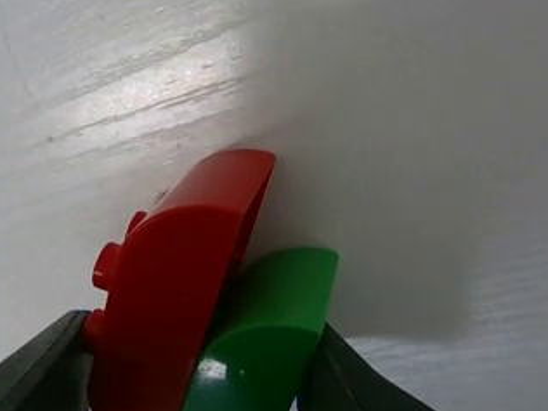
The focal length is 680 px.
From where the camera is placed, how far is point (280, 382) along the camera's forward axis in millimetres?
122

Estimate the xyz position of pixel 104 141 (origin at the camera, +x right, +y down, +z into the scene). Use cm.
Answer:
(-3.6, -1.4, 14.3)

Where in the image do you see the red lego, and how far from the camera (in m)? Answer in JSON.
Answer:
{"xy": [172, 326], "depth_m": 0.120}

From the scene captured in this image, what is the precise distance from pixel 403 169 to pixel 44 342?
0.074m

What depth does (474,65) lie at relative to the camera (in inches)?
4.88

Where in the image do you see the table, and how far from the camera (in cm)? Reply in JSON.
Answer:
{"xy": [465, 25], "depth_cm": 12.2}

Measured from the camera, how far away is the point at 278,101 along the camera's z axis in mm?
133

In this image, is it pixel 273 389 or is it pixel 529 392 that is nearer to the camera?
pixel 273 389

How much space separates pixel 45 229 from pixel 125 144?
0.100 ft

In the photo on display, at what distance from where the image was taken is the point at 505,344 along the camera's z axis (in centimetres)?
14.2

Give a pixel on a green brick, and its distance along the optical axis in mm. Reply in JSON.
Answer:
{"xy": [255, 375], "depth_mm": 122}

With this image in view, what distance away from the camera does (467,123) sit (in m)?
0.128

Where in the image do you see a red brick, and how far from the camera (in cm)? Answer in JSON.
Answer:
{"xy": [167, 290], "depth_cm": 11.7}

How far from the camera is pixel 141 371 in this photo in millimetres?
124

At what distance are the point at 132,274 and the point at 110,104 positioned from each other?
0.041 m

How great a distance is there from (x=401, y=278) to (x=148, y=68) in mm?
66

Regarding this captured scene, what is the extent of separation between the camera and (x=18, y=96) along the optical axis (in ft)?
0.471

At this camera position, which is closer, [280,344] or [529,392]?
[280,344]

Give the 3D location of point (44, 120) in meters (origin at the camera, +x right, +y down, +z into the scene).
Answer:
(-0.050, -0.018, 0.144)

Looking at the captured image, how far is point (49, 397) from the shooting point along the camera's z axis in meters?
0.104
